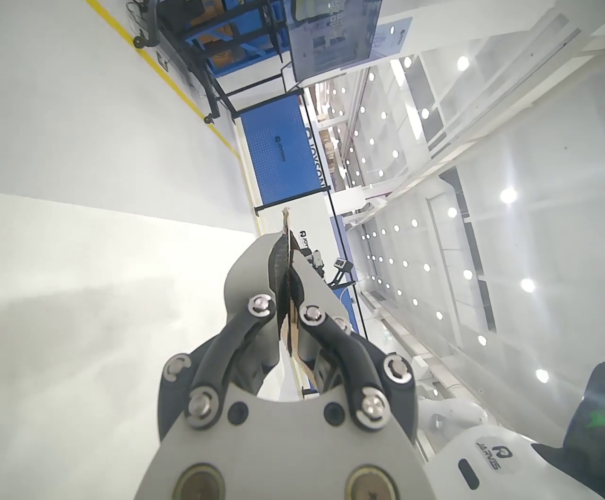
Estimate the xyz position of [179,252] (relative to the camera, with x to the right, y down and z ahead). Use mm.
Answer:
(-201, -4, 412)

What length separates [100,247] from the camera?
0.845 feet

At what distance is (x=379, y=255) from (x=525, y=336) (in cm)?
454.8

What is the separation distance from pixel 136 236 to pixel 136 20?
218.6 centimetres

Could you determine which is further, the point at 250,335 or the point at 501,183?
the point at 501,183

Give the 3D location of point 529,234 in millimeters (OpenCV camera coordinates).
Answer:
(3705, -302, 3246)

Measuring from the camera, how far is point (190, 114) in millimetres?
2002

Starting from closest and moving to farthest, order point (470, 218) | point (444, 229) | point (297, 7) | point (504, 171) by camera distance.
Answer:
point (297, 7), point (504, 171), point (470, 218), point (444, 229)

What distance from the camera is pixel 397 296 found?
744.8 cm

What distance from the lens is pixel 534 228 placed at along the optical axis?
3.16 m

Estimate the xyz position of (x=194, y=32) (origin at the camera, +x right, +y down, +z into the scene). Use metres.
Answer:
(-0.764, -1.787, 1.704)

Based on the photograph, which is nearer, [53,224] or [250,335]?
[250,335]

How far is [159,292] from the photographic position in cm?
33.9

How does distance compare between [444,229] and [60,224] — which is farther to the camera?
[444,229]

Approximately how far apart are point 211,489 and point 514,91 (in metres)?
4.56

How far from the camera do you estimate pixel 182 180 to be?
64.10 inches

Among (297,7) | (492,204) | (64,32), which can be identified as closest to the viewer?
(64,32)

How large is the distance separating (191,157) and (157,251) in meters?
1.80

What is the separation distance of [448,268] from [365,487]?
628.1cm

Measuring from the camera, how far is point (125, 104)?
1221 mm

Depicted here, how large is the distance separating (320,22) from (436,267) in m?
5.57

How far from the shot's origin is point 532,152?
115.74 inches

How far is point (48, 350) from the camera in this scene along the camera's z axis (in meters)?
0.18
